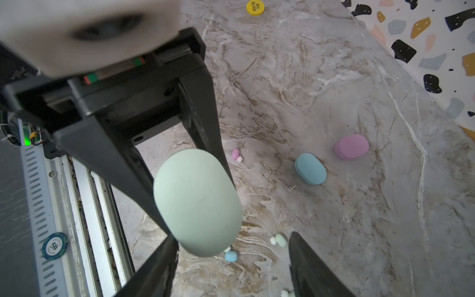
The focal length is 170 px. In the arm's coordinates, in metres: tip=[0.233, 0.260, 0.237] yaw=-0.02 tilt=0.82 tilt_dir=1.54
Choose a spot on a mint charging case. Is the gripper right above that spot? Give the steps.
Mint charging case: at (197, 203)
Where the gripper would land: (232, 241)
Offset right in the picture ≈ -0.018 m
Offset up in the picture ≈ 0.020 m
Picture right, in the arm's axes = (cos(yaw), sin(yaw)) = (cos(-0.02), sin(-0.02)) = (1.000, -0.020)
Picture up, in the arm's axes = (-sin(yaw), cos(yaw)) = (0.020, 1.000)
Move = offset right · picture right + offset up · picture up = -0.018 · (1.000, -0.020) + 0.020 · (0.020, 1.000) = (-0.018, 0.020) m
New position = tip + move = (0.233, 0.260) + (-0.018, 0.020) = (0.215, 0.280) m
Distance to move = √((-0.018)² + 0.020²) = 0.027 m
Lined up (within 0.02 m)? 0.027 ≥ 0.02, so no
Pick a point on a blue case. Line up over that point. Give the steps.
Blue case: at (310, 168)
Where the gripper would land: (232, 241)
Offset right in the picture ≈ 0.146 m
Offset up in the picture ≈ 0.086 m
Picture right, in the arm's axes = (cos(yaw), sin(yaw)) = (cos(-0.02), sin(-0.02)) = (1.000, -0.020)
Picture up, in the arm's axes = (-sin(yaw), cos(yaw)) = (0.020, 1.000)
Move = offset right · picture right + offset up · picture up = 0.146 · (1.000, -0.020) + 0.086 · (0.020, 1.000) = (0.148, 0.083) m
New position = tip + move = (0.233, 0.260) + (0.148, 0.083) = (0.381, 0.343) m
Distance to move = √(0.148² + 0.083²) = 0.170 m
Lined up to begin with (within 0.02 m)? 0.170 ≥ 0.02, so no
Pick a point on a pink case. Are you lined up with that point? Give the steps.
Pink case: at (351, 146)
Where the gripper would land: (232, 241)
Offset right in the picture ≈ 0.234 m
Offset up in the picture ≈ 0.125 m
Picture right, in the arm's axes = (cos(yaw), sin(yaw)) = (cos(-0.02), sin(-0.02)) = (1.000, -0.020)
Picture up, in the arm's axes = (-sin(yaw), cos(yaw)) = (0.020, 1.000)
Move = offset right · picture right + offset up · picture up = 0.234 · (1.000, -0.020) + 0.125 · (0.020, 1.000) = (0.237, 0.120) m
New position = tip + move = (0.233, 0.260) + (0.237, 0.120) = (0.470, 0.380) m
Distance to move = √(0.237² + 0.120²) = 0.266 m
Lined up (within 0.02 m)? 0.266 ≥ 0.02, so no
